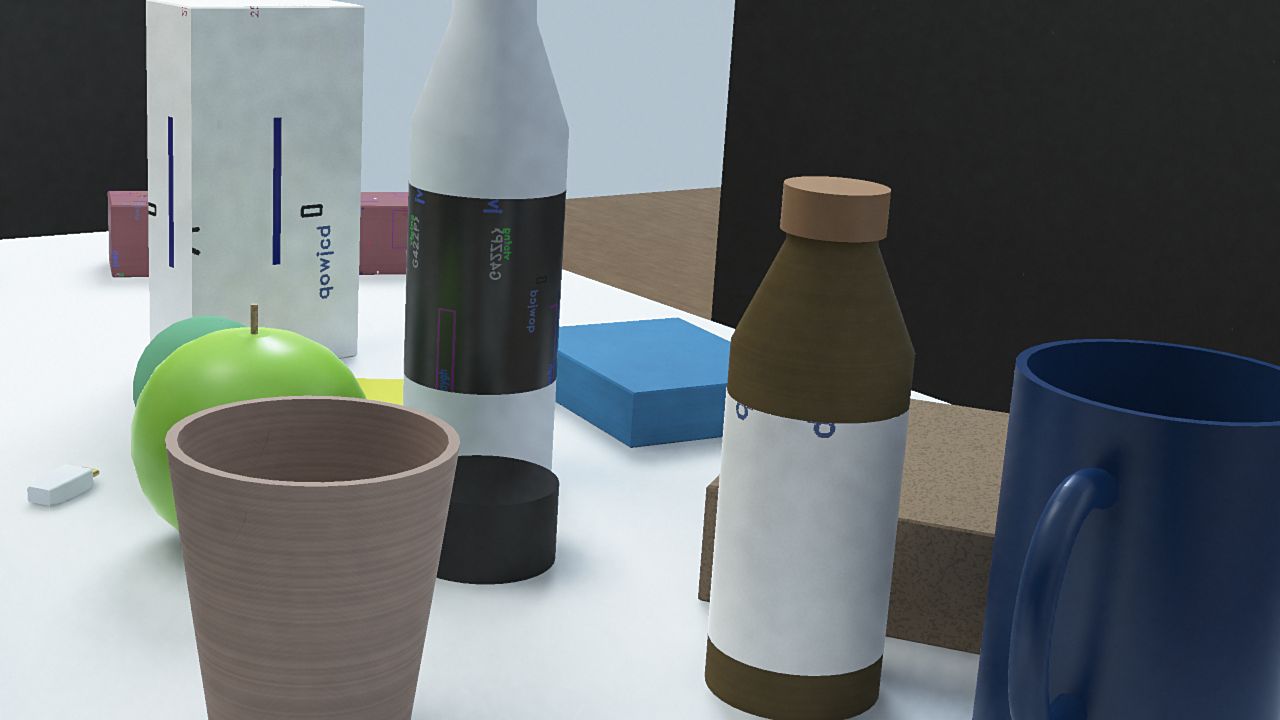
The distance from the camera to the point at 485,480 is 0.611 m.
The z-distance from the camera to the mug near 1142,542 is 0.449 m.
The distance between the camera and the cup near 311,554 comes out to 0.436 m.
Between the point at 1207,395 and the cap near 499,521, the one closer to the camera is the point at 1207,395.
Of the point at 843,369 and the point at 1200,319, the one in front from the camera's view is the point at 843,369.
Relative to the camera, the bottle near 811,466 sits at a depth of 0.491 m.
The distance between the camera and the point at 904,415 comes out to 0.501 m.
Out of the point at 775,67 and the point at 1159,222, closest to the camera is the point at 1159,222.
